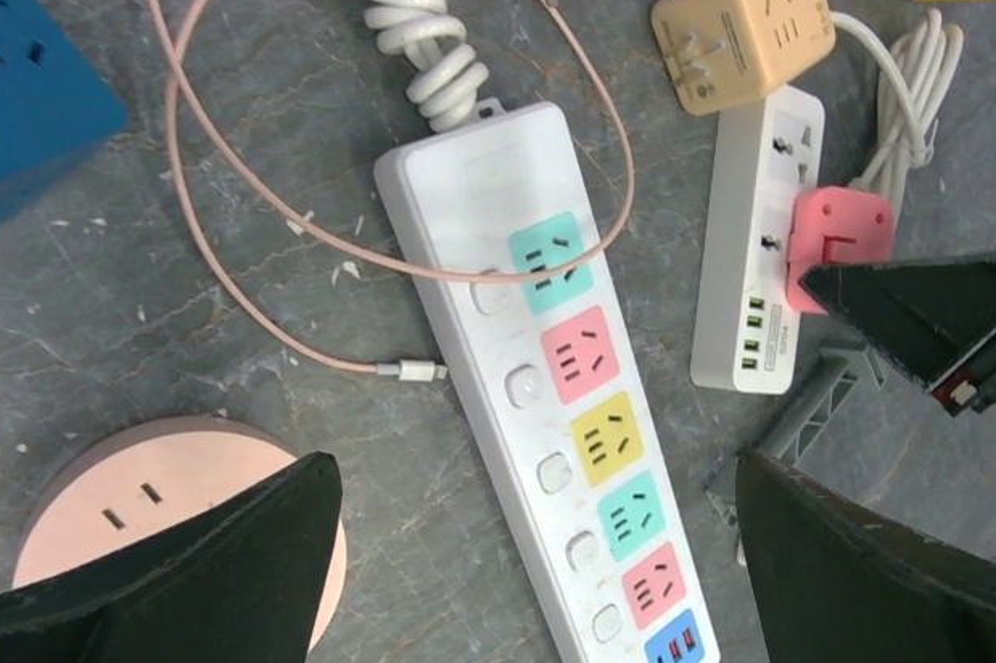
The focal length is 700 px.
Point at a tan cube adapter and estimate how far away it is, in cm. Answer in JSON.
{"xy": [744, 41], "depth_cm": 30.1}
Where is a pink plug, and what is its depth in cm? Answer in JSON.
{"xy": [842, 218], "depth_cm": 36.0}
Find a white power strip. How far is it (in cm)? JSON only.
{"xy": [483, 185], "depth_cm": 26.6}
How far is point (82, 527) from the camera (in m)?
0.209
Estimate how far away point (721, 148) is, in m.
0.367
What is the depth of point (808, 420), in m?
0.411
